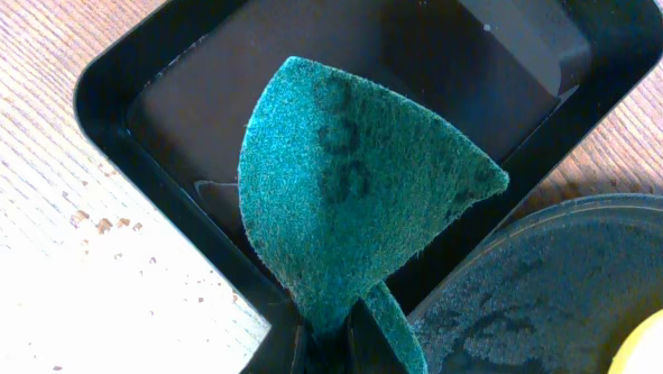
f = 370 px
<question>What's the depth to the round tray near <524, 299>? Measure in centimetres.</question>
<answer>23.3 centimetres.</answer>
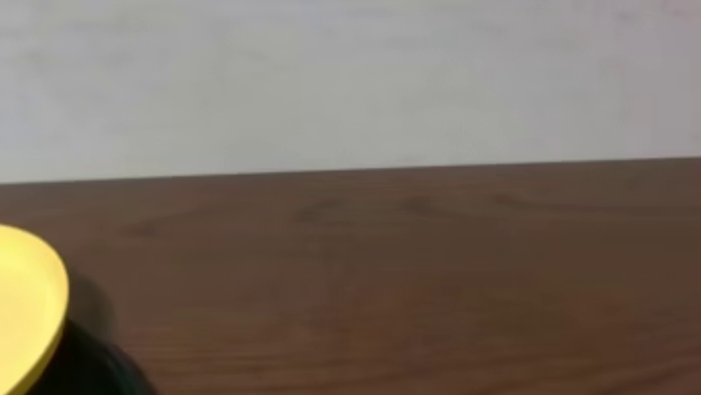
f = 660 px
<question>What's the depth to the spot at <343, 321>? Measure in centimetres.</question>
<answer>42.4 centimetres.</answer>
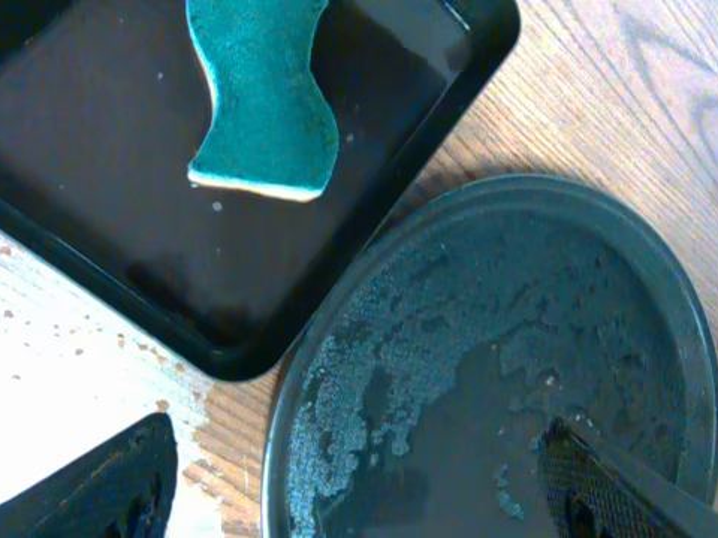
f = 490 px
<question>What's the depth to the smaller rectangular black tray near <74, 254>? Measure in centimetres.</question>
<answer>22.8 centimetres.</answer>
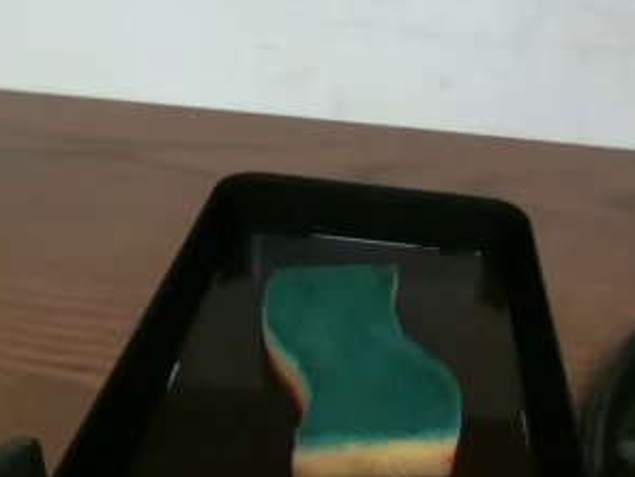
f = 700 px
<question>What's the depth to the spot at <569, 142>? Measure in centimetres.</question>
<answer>59.4 centimetres.</answer>
